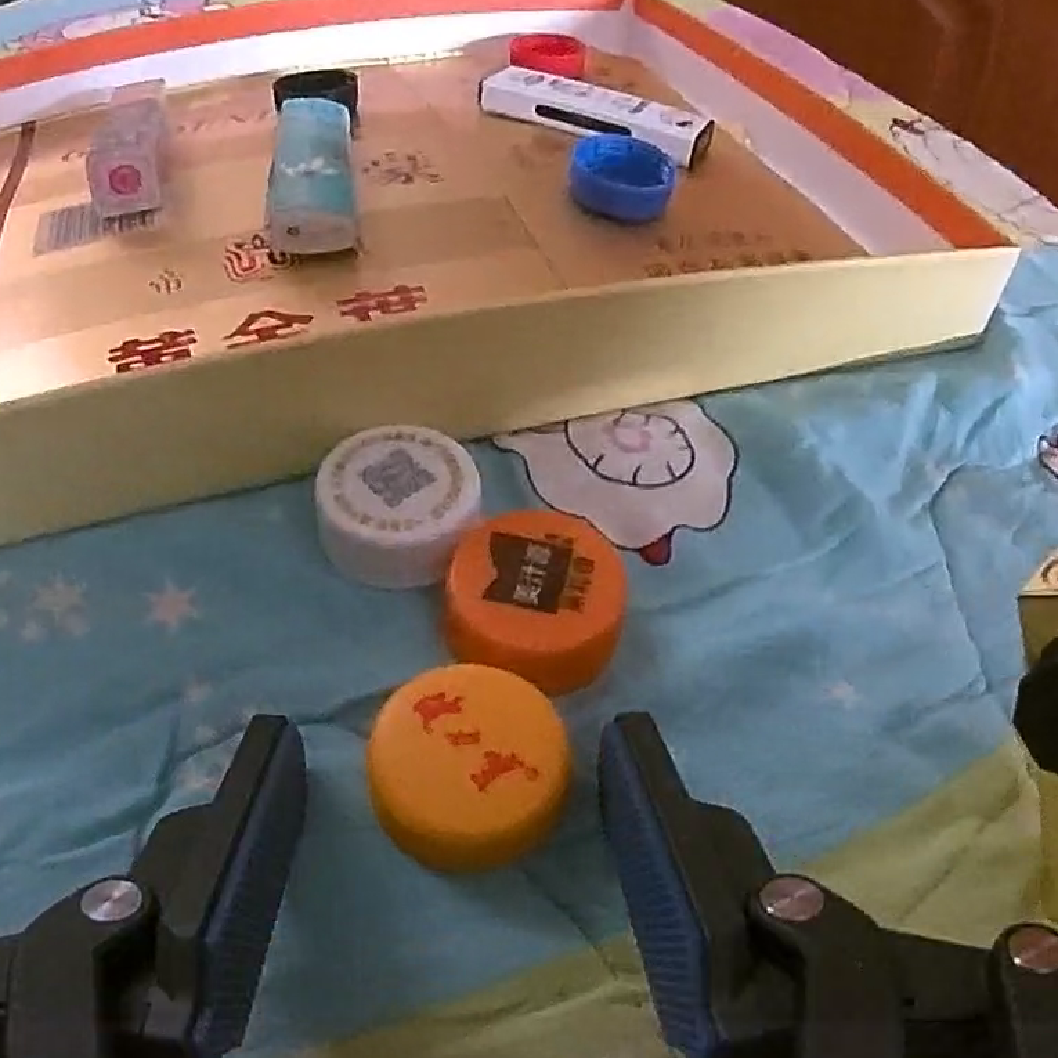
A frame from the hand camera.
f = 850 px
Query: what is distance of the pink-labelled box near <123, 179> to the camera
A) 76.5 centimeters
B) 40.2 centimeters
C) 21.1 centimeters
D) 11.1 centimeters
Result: C
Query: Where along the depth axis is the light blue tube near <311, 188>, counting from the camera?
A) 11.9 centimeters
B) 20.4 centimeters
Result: B
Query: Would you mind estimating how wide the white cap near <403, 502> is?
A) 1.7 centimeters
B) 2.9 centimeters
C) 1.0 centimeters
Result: B
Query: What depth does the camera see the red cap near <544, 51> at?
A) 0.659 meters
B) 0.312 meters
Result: B
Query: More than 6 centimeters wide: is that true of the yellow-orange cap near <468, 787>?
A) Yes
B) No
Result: B
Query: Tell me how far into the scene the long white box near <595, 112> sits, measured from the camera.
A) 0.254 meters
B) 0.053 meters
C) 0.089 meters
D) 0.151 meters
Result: A
